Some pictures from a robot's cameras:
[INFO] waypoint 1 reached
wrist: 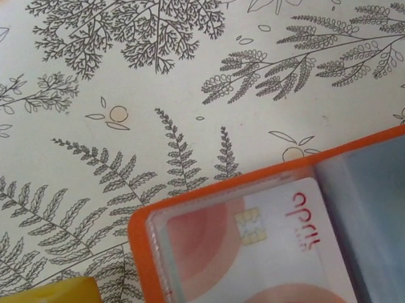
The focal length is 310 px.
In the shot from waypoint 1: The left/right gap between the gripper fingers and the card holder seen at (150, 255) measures 4 cm to the left.
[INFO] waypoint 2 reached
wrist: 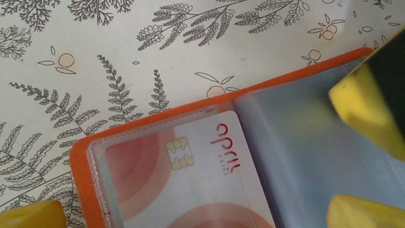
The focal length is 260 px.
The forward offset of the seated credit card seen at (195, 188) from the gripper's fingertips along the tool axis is 1 cm.
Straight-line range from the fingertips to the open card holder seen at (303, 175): 5 cm.
